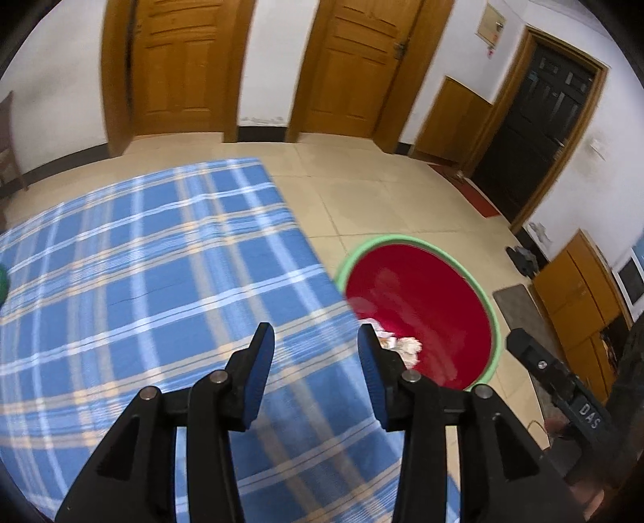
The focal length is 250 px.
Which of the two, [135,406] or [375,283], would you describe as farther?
[375,283]

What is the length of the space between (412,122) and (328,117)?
729 mm

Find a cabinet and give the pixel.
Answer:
(580, 294)

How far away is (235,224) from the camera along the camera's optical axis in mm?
267

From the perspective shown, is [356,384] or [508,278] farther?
[508,278]

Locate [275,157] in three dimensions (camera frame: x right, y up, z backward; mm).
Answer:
(-278, 700, -1471)

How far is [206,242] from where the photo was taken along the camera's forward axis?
0.241 metres

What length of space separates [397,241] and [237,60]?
1.516 metres

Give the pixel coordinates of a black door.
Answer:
(535, 125)

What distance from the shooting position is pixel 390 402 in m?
0.069

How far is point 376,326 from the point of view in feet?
1.588

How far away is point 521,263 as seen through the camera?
1.392 metres

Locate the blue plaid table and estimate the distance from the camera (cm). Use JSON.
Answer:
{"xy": [141, 282], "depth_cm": 19.5}

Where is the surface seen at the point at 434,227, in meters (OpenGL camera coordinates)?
(0.709, 0.234, -1.386)

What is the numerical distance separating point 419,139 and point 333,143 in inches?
31.82

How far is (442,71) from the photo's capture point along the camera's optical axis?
4.411ft

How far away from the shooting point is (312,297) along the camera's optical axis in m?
0.230

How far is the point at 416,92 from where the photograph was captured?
150.0cm

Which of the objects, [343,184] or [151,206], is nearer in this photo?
[151,206]

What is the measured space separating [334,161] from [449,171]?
1.357m
